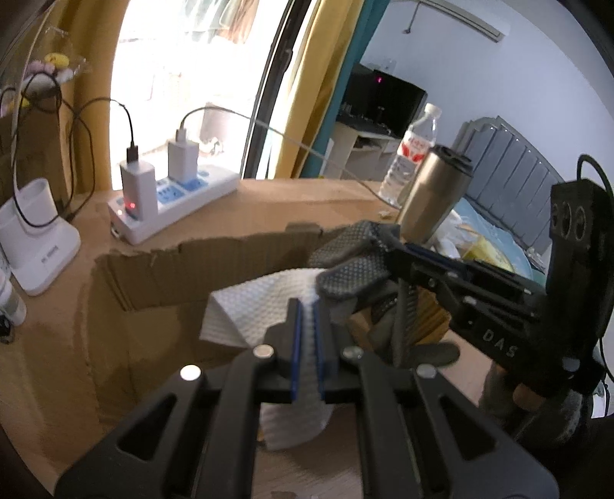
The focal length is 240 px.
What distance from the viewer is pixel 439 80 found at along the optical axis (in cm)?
136.2

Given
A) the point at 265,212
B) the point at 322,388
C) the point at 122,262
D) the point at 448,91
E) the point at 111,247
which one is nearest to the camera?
the point at 322,388

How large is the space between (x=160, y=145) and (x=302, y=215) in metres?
2.024

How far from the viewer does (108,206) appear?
205 millimetres

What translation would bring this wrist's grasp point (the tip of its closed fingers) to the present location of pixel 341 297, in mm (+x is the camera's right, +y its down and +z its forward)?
(22, -5, 7)

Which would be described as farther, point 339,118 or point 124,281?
point 339,118

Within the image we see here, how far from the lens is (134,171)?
0.568ft

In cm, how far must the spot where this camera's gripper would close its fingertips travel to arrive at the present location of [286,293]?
1.6

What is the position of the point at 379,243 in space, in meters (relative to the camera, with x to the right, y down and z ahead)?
(0.054, -0.003, 0.164)

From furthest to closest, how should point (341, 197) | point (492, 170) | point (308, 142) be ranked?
point (492, 170) > point (308, 142) > point (341, 197)

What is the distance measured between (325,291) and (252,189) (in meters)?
0.272

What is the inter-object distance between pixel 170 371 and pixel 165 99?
6.778 ft

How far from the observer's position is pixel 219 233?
27.1 cm

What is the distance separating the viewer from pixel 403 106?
4.655ft

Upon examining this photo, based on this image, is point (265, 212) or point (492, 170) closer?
point (265, 212)

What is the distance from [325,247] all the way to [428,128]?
0.357m

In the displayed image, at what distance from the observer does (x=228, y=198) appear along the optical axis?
327mm

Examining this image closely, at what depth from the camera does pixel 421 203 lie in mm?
337

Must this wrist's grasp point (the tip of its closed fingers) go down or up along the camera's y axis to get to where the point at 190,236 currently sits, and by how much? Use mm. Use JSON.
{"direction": "up", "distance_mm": 49}

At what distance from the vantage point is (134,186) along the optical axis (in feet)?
0.592

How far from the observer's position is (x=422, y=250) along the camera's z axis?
15.6 cm

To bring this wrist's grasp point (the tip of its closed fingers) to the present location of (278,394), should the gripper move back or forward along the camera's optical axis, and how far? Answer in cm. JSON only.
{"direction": "back", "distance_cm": 6.3}

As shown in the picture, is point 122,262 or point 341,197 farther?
point 341,197

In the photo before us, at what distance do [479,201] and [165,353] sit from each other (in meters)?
2.376

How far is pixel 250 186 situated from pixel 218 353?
0.276 metres

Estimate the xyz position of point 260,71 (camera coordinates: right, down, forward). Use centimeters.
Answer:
(-22.0, -87.2, 90.3)

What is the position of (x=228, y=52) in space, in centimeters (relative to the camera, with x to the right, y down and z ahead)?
(-49.5, -126.0, 105.8)
